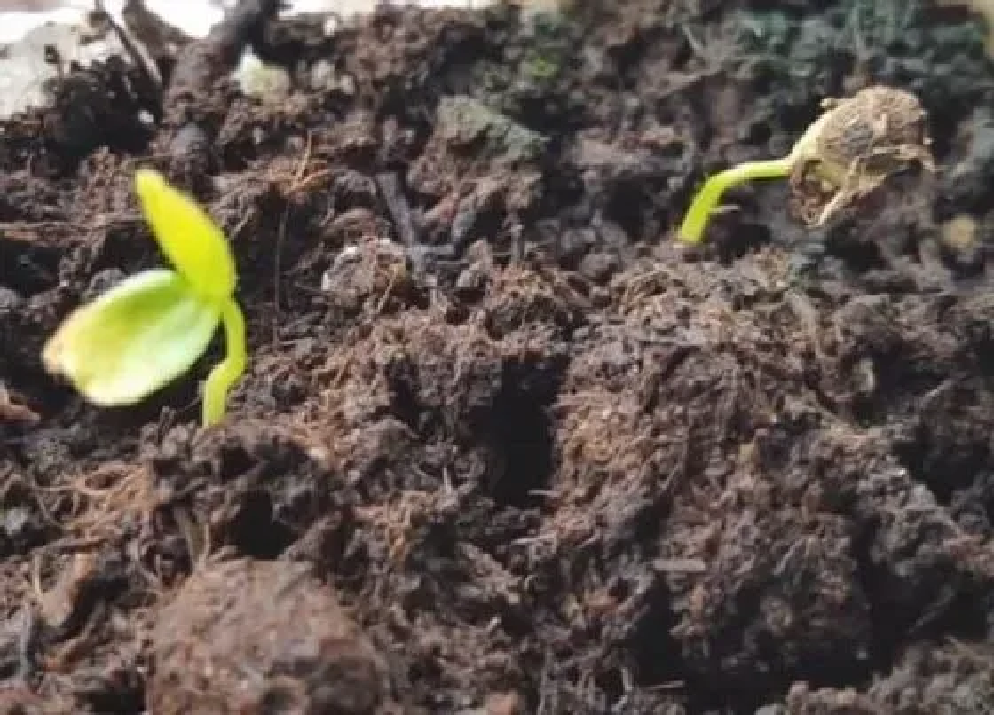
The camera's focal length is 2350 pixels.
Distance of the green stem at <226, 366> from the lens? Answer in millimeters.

204

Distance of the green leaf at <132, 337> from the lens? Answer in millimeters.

199

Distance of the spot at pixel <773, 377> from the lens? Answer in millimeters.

209

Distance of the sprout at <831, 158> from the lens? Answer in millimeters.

233

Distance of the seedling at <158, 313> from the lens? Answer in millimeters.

201

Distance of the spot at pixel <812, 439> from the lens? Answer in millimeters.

204

